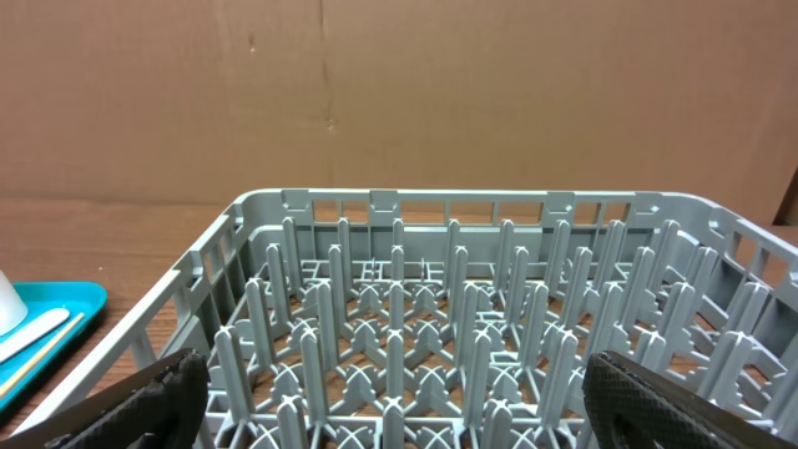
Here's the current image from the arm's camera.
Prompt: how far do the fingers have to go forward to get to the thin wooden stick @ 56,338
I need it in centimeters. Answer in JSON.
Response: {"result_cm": 20.8}

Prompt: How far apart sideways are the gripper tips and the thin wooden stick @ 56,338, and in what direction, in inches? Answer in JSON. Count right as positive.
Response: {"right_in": -11.9}

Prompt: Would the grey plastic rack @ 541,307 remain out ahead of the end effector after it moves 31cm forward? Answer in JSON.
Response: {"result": false}

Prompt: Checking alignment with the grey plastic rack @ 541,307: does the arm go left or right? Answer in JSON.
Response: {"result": "right"}

